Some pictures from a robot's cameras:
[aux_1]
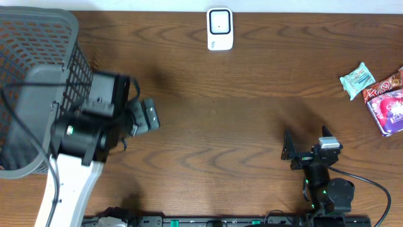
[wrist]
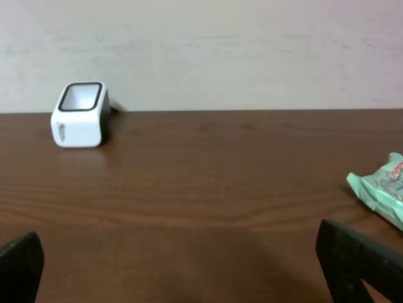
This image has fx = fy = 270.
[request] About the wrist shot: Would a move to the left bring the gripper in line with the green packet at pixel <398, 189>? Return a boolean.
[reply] False
